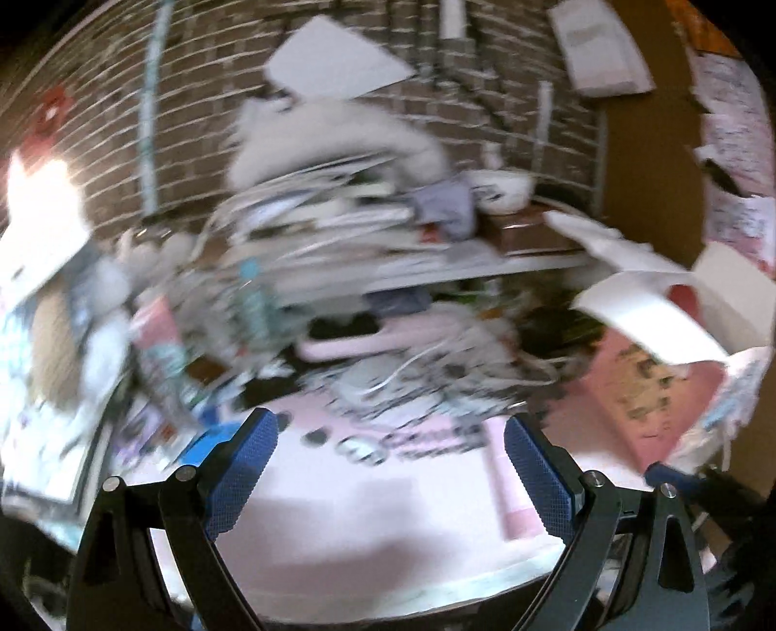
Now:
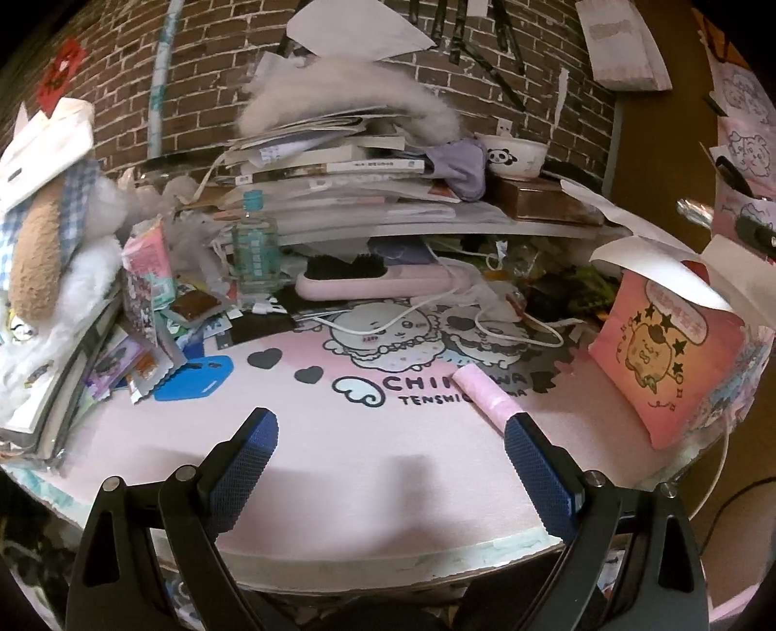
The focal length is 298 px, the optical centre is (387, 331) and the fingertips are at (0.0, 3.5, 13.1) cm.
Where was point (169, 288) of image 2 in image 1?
[180, 354]
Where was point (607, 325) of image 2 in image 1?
[597, 360]
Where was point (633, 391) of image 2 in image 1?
[623, 424]
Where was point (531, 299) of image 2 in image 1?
[525, 334]
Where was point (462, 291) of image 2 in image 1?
[457, 337]
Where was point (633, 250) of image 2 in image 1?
[614, 292]
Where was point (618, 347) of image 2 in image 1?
[608, 381]
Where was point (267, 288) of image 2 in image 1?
[273, 349]
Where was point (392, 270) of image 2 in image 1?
[389, 323]
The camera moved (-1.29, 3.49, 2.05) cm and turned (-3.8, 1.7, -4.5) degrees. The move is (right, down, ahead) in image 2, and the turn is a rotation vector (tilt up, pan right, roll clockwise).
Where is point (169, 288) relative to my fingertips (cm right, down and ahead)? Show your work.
Match in image 1: (180, 354)
Lens distortion: too large to triangulate
Depth ≈ 24.7 cm
Right of the camera ≈ -22.6 cm
Down from the camera ≈ -4.5 cm
Offset = (right, down, depth) − fingertips = (-22.6, -4.5, 24.7) − (0.0, 3.5, 13.1) = (-22.6, -8.0, 11.6) cm
If I closed now, would that point be between the fingertips? no
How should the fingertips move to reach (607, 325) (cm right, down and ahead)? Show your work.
Match in image 1: (597, 360)
Lens distortion: too large to triangulate
Depth ≈ 24.8 cm
Right of the camera ≈ 23.0 cm
Down from the camera ≈ -0.6 cm
Offset = (right, down, depth) − fingertips = (23.0, -0.6, 24.8) − (0.0, 3.5, 13.1) = (23.0, -4.1, 11.7) cm
If I closed now, would that point be between the fingertips? no
